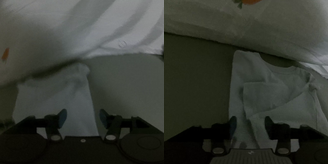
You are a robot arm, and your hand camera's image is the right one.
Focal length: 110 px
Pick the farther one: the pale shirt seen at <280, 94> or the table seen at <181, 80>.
pale shirt
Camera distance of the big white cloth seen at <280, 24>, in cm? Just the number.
23.9
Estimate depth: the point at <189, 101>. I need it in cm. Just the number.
19.2
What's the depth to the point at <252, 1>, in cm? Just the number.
20.0
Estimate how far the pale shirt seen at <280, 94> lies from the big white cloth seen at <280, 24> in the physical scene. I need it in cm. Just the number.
17.5
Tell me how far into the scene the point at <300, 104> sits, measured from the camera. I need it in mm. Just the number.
256
